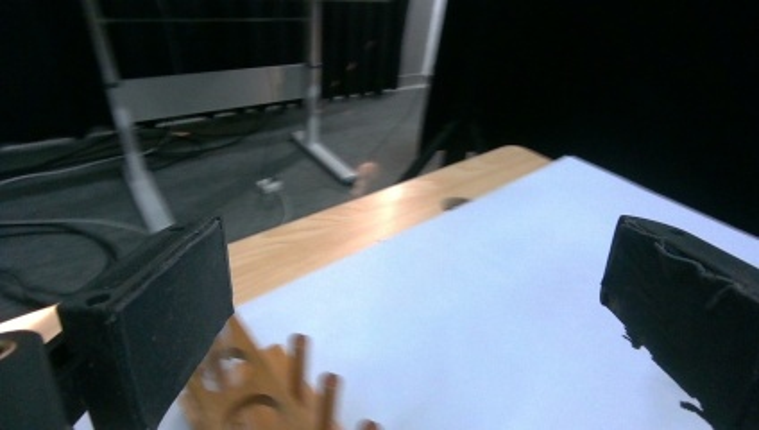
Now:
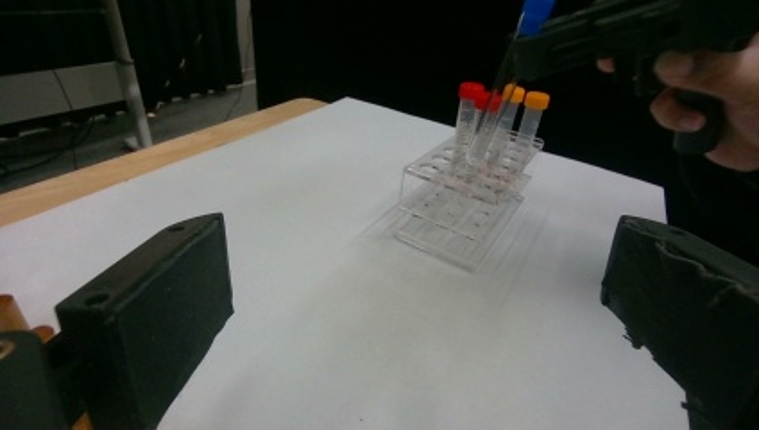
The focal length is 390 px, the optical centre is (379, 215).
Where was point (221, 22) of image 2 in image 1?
[391, 30]
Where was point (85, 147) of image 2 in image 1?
[260, 135]
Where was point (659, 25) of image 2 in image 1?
out of view
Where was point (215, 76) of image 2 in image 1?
[376, 80]
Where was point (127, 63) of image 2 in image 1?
[313, 67]
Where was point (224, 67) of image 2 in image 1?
[385, 72]
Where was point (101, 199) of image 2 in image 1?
[363, 262]
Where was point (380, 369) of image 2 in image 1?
out of view
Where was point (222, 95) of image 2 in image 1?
[378, 99]
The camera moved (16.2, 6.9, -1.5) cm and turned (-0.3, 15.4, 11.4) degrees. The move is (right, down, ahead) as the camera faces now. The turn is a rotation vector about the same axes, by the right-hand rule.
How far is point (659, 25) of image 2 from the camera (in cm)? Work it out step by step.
In image 1: out of view, so can't triangulate
Estimated depth ≈ 19.4 cm
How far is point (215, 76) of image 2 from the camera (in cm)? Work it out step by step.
In image 1: (376, 80)
Lens distortion: small
Corrected for the turn = (376, 80) rotated by (0.3, -15.4, -11.4) degrees = (240, 85)
Disparity in x = 240 - 215 = 25 px
Pixels from centre = 240 - 379 = -139 px
Depth = (focal length * move right - pixels from centre * move ahead) / disparity = (390 * 16.2 - (-139) * (-1.5)) / 25 = (6318 - 208.5) / 25 = 6109.5 / 25 = 244.4 cm
